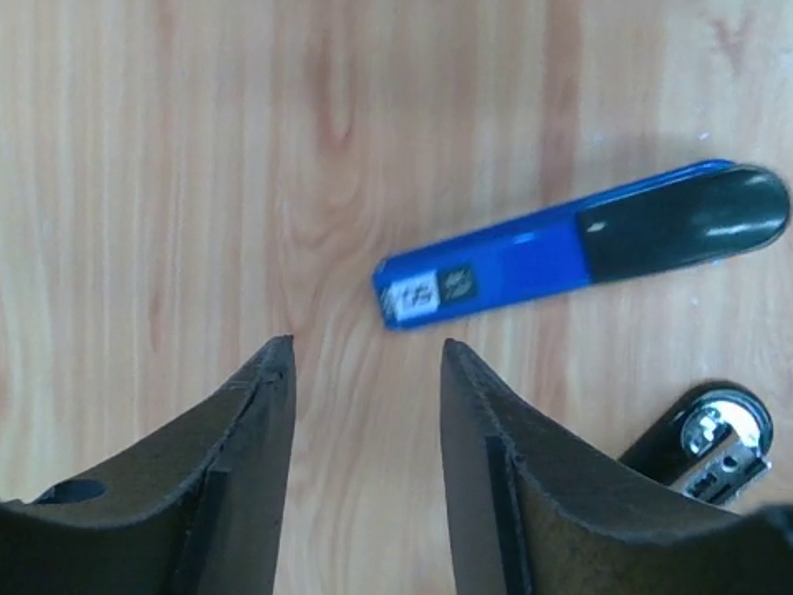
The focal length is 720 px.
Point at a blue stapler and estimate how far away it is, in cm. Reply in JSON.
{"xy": [699, 214], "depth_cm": 22.3}
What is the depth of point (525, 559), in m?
0.070
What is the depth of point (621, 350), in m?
0.292
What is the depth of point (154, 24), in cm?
32.1
